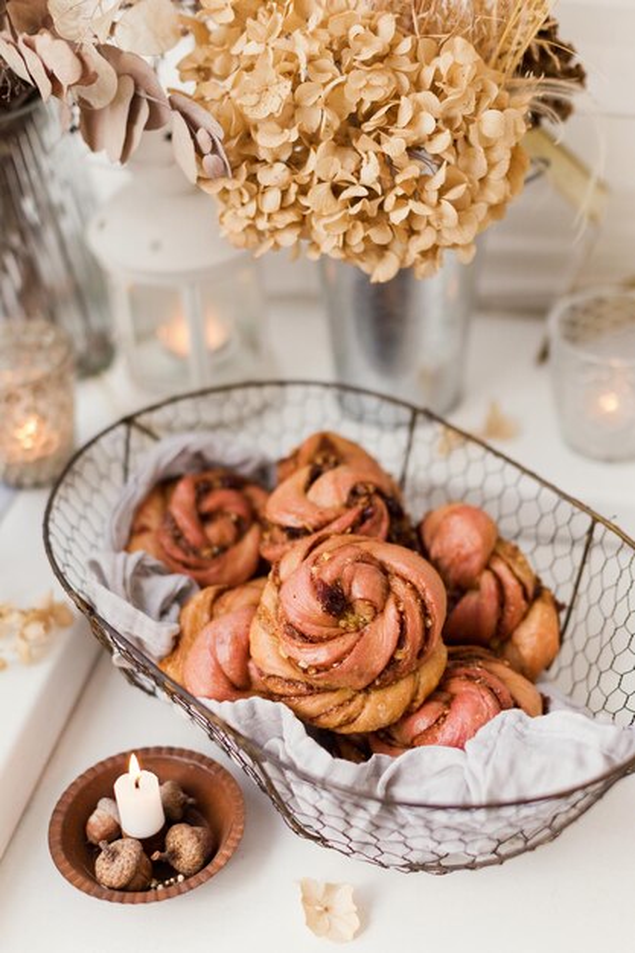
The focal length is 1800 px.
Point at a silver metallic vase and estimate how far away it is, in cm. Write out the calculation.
Location: (402, 331)
Edges: (326, 296), (463, 360)
Apparent size = √((463 - 326)² + (360 - 296)²) = 151 px
Actual size ≈ 9.6 cm
Depth = focal length · actual size / apparent size = 1800 · 9.6 / 151 = 114.4 cm
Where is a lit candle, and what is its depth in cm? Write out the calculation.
Location: (139, 801)
Edges: (131, 755), (145, 836)
Apparent size = √((145 - 131)² + (836 - 755)²) = 82 px
Actual size ≈ 4.1 cm
Depth = focal length · actual size / apparent size = 1800 · 4.1 / 82 = 90.0 cm
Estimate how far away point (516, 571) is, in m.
0.973
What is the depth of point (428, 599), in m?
0.884
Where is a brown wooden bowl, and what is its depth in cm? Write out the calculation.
Location: (166, 769)
Edges: (49, 844), (241, 792)
Apparent size = √((241 - 49)² + (844 - 792)²) = 199 px
Actual size ≈ 10.3 cm
Depth = focal length · actual size / apparent size = 1800 · 10.3 / 199 = 93.2 cm
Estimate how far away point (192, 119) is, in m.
0.924
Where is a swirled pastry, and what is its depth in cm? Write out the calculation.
Location: (351, 632)
Edges: (312, 723), (387, 544)
Apparent size = √((387 - 312)² + (723 - 544)²) = 194 px
Actual size ≈ 9.5 cm
Depth = focal length · actual size / apparent size = 1800 · 9.5 / 194 = 88.1 cm
